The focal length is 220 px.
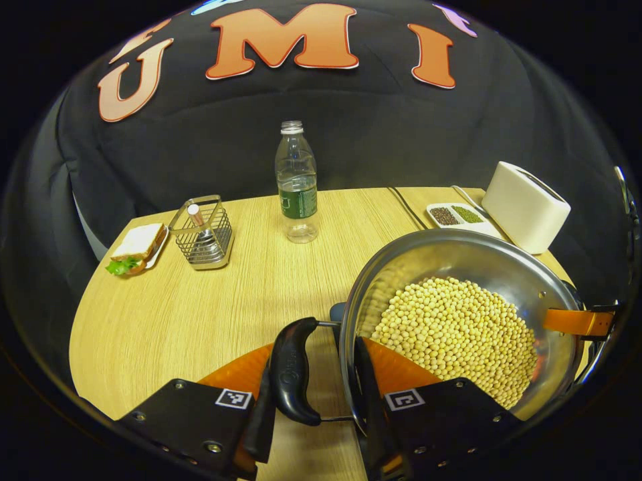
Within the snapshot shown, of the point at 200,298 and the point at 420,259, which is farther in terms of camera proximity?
the point at 200,298

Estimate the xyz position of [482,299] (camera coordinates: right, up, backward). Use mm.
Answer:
(180, -74, -176)

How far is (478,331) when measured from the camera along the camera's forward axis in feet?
0.484

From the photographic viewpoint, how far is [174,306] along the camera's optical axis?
0.250 metres

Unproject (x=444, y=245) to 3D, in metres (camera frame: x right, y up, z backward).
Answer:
(0.124, -0.005, -0.188)

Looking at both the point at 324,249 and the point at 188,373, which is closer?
the point at 188,373

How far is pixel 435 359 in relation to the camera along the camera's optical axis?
136 millimetres

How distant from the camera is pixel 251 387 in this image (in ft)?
0.232

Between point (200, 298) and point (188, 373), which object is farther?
point (200, 298)

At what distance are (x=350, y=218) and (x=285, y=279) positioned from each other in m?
0.194

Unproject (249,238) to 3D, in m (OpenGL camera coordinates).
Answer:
(-0.128, 0.005, -0.367)

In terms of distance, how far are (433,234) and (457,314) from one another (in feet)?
0.314

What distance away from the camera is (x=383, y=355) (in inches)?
4.09

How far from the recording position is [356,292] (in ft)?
0.447

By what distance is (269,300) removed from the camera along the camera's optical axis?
26.9 cm

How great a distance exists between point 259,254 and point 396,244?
9.27 inches

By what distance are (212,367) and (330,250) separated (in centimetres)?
26.5

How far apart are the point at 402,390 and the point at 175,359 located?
0.915ft

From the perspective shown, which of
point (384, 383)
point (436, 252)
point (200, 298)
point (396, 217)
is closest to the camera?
point (384, 383)

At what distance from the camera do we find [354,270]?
311 mm

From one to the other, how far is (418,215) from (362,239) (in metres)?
0.161

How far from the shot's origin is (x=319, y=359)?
0.204 metres

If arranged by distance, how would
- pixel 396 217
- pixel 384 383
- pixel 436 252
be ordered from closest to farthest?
pixel 384 383, pixel 436 252, pixel 396 217
